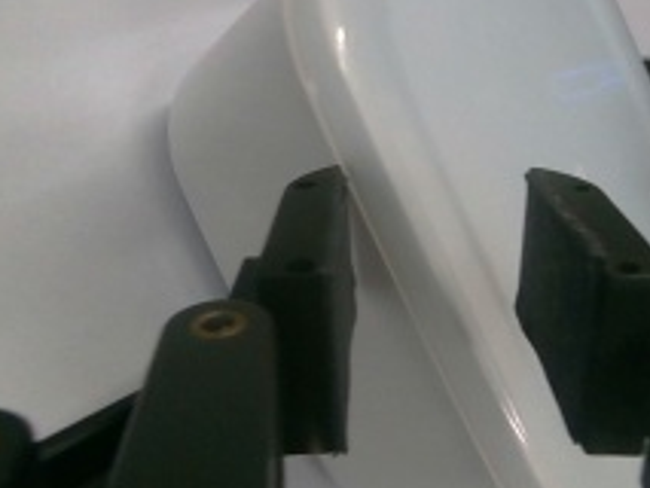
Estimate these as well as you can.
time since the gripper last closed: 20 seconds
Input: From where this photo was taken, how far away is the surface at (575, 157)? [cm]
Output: 13.3
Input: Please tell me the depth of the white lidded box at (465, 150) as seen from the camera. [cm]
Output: 11.1
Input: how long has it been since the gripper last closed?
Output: it's been 20 seconds since the gripper last closed.
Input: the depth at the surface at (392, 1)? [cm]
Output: 11.0
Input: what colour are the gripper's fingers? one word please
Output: black
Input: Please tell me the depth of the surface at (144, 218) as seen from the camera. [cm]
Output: 14.3
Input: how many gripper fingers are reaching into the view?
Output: two
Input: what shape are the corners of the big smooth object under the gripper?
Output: rounded
